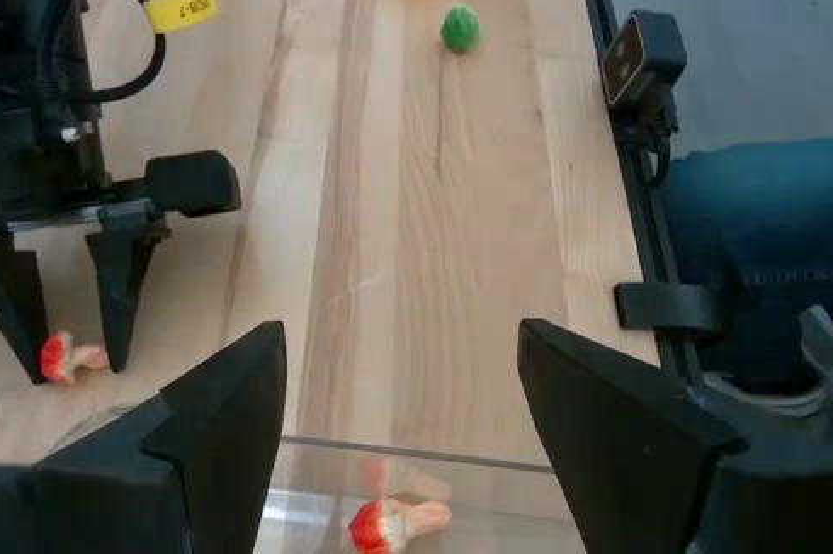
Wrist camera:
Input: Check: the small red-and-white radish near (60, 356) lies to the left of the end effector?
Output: Yes
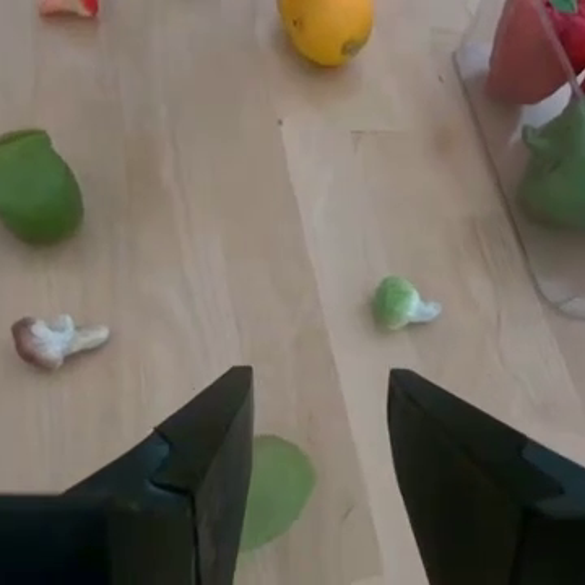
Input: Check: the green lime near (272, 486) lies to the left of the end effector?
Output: Yes
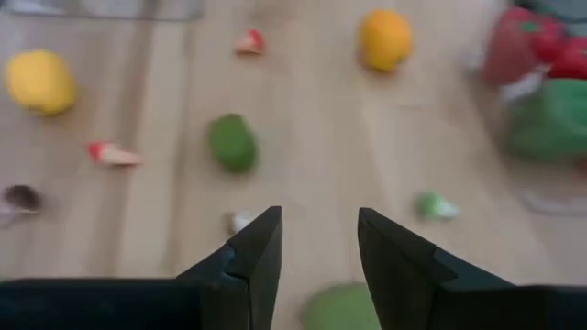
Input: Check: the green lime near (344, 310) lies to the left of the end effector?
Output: No
